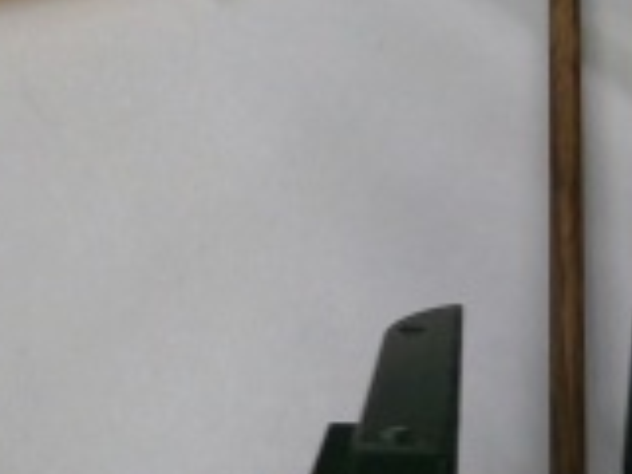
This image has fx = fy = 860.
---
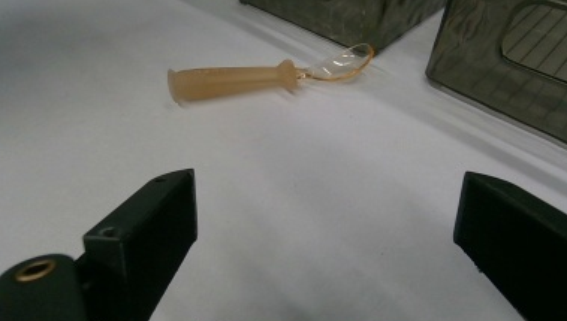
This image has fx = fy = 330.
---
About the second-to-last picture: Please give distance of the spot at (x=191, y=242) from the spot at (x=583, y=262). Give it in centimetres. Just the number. 7.4
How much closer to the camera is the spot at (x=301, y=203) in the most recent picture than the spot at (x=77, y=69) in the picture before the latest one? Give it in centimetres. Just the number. 4.5
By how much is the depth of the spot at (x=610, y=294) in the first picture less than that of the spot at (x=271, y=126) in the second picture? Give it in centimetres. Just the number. 4.5
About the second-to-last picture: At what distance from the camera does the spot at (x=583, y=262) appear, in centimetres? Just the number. 15.0
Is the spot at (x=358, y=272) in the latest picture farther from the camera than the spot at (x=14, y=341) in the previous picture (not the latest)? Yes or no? No.
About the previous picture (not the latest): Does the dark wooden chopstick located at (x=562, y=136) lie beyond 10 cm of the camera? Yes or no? Yes.
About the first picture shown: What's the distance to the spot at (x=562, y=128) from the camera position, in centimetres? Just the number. 16.3
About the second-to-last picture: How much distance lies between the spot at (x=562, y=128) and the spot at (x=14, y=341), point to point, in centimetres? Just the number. 11.1
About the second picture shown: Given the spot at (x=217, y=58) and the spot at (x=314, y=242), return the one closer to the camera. spot at (x=314, y=242)
